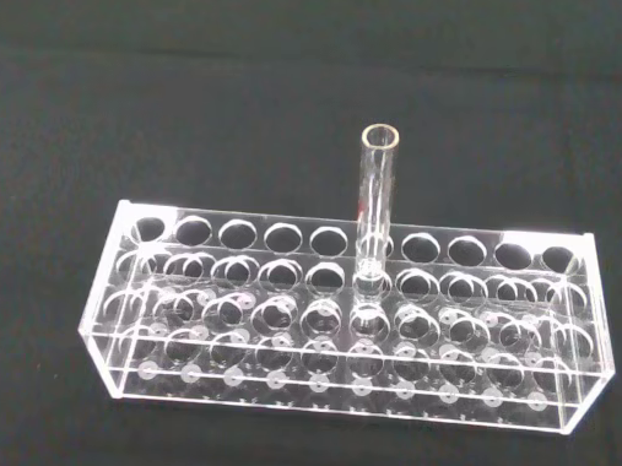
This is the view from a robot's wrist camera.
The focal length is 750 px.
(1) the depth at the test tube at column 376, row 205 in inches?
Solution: 13.7 inches
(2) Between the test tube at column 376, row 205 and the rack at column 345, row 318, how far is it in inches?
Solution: 2.7 inches
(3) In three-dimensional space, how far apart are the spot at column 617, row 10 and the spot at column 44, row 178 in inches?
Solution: 18.5 inches
